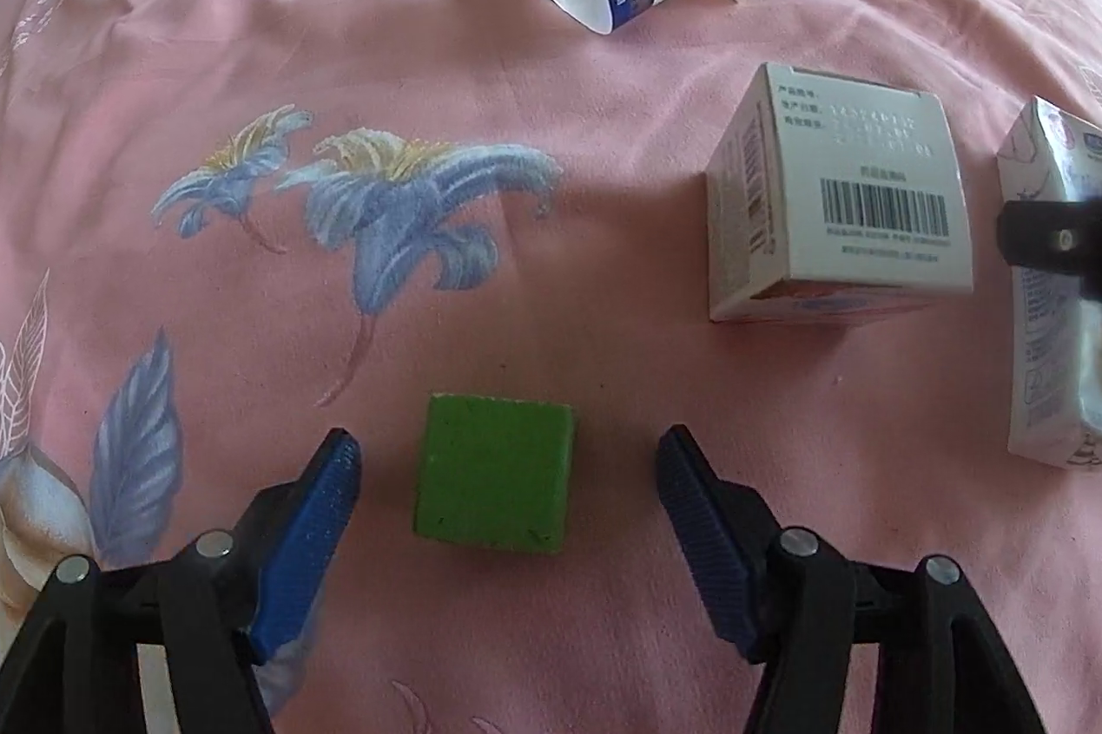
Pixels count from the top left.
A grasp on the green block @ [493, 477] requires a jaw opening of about 29 mm.
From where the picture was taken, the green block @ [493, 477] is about 95 mm away.
